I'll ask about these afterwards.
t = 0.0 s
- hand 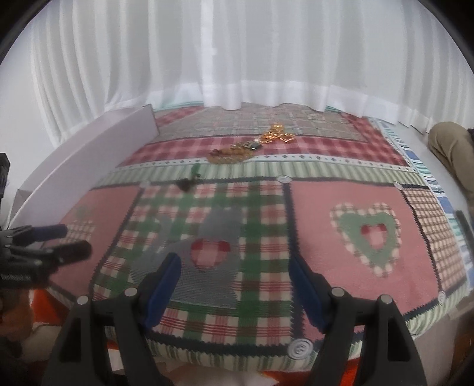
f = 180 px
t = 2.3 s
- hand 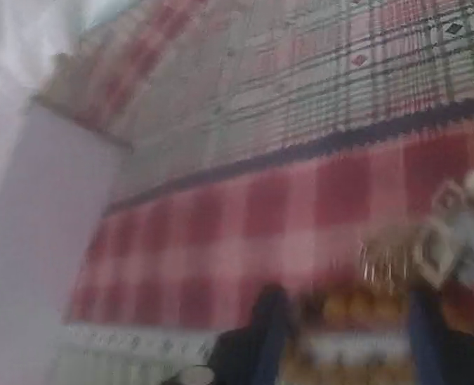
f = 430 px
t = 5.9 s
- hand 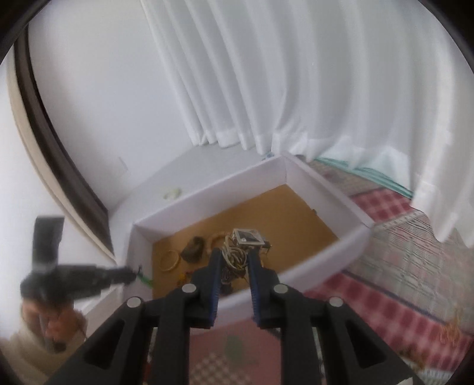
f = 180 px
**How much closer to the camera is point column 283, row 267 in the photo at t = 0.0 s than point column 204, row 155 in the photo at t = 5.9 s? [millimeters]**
705 mm

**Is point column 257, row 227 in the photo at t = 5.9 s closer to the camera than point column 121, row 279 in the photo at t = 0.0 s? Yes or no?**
No

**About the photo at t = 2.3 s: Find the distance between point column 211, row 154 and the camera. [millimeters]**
~275 mm

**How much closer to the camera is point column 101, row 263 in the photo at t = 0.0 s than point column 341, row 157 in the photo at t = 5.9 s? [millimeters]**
296 mm

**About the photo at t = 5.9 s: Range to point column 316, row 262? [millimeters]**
~228 mm

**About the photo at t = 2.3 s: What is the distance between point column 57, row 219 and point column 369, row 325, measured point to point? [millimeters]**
~264 mm

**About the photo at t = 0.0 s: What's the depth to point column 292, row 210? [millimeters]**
~235 mm

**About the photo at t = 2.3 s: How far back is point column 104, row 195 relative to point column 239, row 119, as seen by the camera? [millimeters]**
~86 mm

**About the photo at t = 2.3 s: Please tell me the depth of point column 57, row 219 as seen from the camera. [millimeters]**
~332 mm

